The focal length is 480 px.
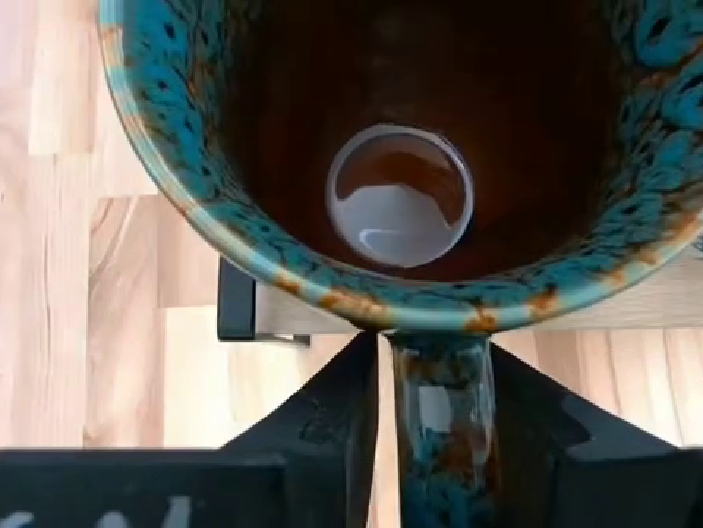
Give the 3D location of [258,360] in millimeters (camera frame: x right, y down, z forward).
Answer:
(-60, 62, 312)

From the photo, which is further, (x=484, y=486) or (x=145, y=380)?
(x=145, y=380)

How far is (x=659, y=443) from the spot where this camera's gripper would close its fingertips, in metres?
0.056

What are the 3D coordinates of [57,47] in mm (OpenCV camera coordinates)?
(-213, -157, 356)

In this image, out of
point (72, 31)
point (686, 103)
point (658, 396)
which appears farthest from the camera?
point (72, 31)

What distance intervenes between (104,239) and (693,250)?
0.332 metres

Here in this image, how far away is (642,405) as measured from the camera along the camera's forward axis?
30.1cm

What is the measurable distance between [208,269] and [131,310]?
0.056 metres

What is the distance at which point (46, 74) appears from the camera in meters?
0.352

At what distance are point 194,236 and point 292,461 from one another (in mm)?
309

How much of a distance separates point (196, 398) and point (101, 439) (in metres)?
0.062

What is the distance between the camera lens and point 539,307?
0.209ft

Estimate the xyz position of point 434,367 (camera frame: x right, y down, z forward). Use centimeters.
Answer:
(1.3, 1.6, 7.5)

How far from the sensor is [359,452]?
0.070 meters

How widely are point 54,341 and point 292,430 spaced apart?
31.2 cm

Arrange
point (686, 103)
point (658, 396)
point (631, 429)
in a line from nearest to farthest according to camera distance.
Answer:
point (631, 429) < point (686, 103) < point (658, 396)

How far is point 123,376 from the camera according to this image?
310mm

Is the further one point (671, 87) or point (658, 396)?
point (658, 396)

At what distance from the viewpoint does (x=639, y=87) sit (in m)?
0.102

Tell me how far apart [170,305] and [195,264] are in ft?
0.102

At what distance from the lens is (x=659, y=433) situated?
0.297m

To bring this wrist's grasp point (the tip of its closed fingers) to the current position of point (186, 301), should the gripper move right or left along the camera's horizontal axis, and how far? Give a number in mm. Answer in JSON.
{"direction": "left", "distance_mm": 124}

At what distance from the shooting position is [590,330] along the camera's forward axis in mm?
310

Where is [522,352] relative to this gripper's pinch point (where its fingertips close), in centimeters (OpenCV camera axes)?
(9.7, 4.0, 20.1)

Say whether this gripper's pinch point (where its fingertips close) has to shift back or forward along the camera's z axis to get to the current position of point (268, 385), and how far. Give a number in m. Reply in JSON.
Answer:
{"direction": "forward", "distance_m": 0.200}

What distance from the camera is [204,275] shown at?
0.322 meters

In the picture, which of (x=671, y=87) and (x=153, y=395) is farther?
(x=153, y=395)
